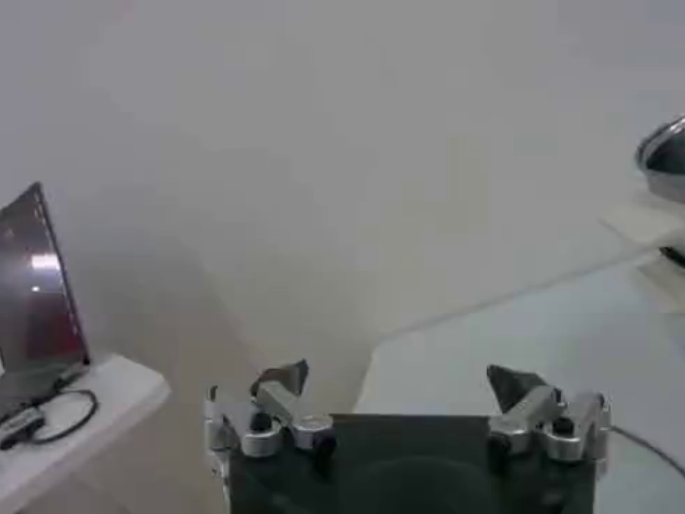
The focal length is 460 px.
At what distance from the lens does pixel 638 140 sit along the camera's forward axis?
1.956ft

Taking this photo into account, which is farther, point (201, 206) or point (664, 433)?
point (201, 206)

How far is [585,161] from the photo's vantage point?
24.53 inches

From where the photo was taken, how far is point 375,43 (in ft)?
2.11

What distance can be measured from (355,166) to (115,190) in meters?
0.44

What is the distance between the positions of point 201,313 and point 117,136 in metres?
0.34

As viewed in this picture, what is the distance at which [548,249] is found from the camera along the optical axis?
68.1 cm

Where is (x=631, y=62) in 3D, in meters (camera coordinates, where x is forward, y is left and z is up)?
(0.564, -0.373, 0.251)

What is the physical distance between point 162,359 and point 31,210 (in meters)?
0.39

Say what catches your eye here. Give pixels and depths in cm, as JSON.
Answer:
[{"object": "laptop", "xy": [24, 285], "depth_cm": 75.5}]

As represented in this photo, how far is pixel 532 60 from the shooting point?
1.954 feet

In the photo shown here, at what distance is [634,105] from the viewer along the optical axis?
581mm

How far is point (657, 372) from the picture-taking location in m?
0.44

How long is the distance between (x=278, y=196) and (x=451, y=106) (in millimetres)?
307

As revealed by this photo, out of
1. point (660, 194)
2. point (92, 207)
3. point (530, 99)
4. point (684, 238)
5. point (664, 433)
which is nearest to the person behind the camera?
point (684, 238)

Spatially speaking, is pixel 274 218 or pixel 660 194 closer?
pixel 660 194

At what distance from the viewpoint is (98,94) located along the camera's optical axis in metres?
0.79

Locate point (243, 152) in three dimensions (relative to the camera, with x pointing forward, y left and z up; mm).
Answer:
(754, 158, 167)
